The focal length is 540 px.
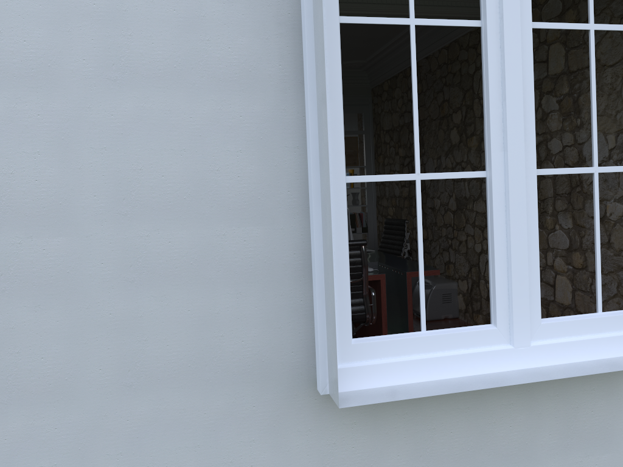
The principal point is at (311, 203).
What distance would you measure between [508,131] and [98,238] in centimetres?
148

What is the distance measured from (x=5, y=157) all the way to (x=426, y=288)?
451 cm

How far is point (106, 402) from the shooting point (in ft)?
5.87

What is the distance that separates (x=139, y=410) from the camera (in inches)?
71.4

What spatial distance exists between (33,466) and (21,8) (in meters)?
1.47

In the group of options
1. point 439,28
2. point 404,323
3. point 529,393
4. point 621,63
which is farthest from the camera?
point 439,28

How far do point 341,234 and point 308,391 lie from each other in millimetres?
592

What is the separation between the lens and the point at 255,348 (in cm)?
189

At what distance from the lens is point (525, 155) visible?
1.98 metres

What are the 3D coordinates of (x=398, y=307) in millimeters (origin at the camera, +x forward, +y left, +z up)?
(4167, -675, -805)

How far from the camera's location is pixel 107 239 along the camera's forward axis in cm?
178

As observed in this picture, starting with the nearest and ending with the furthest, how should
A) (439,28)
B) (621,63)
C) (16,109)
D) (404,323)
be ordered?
(16,109) → (621,63) → (404,323) → (439,28)

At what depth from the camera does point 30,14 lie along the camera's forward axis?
5.64ft

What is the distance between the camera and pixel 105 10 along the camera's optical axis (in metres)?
1.77

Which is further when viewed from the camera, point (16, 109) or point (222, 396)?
point (222, 396)

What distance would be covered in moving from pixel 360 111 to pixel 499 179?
5861 millimetres

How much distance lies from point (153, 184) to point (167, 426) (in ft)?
2.70

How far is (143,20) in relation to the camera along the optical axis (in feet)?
5.89

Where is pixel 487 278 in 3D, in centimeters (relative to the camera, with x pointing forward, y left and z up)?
(491, -161, -68)

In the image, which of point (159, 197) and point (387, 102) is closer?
point (159, 197)

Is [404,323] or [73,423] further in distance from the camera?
[404,323]

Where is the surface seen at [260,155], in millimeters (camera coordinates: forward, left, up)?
(1887, 178, 168)

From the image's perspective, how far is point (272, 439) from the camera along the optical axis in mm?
1913
